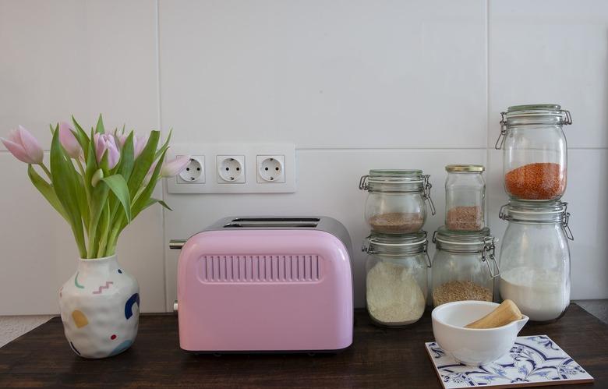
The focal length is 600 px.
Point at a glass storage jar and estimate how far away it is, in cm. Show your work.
Location: (536, 258)
Endpoints: (533, 202), (539, 320)
Size in pixels = √((539 − 533)² + (320 − 202)²) = 118 px
Actual size ≈ 19.6 cm
Depth = focal length × actual size ÷ size in pixels = 600 × 19.6 ÷ 118 = 99.7 cm
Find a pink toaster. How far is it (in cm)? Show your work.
Location: (266, 287)
Endpoints: (178, 295), (351, 279)
Size in pixels = √((351 − 178)² + (295 − 279)²) = 174 px
Actual size ≈ 25.4 cm
Depth = focal length × actual size ÷ size in pixels = 600 × 25.4 ÷ 174 = 87.6 cm
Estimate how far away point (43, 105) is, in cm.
107.5
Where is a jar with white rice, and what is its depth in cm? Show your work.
Location: (396, 277)
Endpoints: (394, 326), (397, 235)
Size in pixels = √((397 − 394)² + (326 − 235)²) = 91 px
Actual size ≈ 14.9 cm
Depth = focal length × actual size ÷ size in pixels = 600 × 14.9 ÷ 91 = 98.2 cm
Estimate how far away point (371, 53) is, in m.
1.081
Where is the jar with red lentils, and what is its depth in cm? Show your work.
Location: (534, 151)
Endpoints: (533, 104), (535, 200)
Size in pixels = √((535 − 533)² + (200 − 104)²) = 96 px
Actual size ≈ 16.3 cm
Depth = focal length × actual size ÷ size in pixels = 600 × 16.3 ÷ 96 = 101.9 cm
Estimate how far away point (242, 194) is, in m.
1.093
